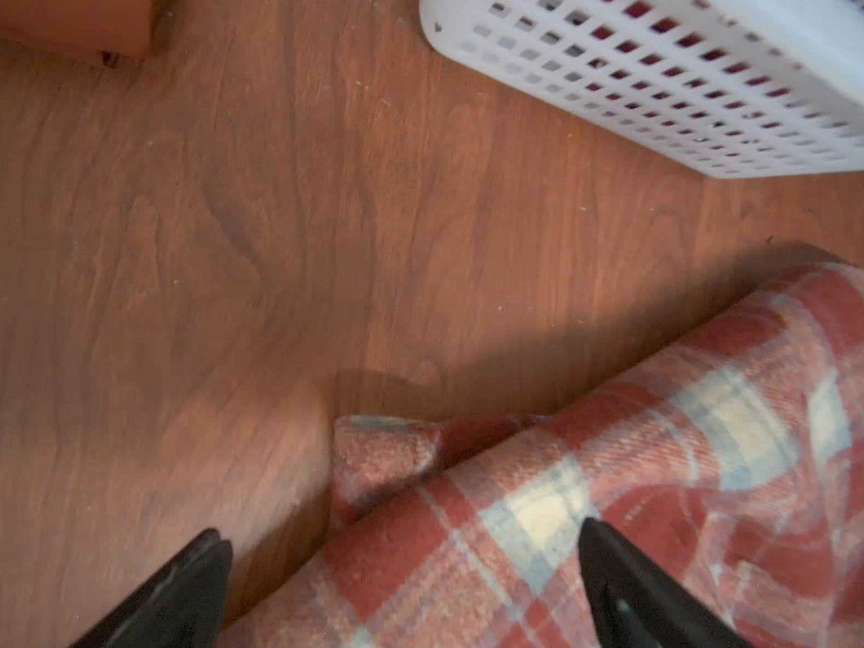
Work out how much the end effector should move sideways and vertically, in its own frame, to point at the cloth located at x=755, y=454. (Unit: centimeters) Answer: 16.2 cm right, 4.1 cm down
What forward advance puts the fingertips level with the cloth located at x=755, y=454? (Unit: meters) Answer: approx. 0.065 m
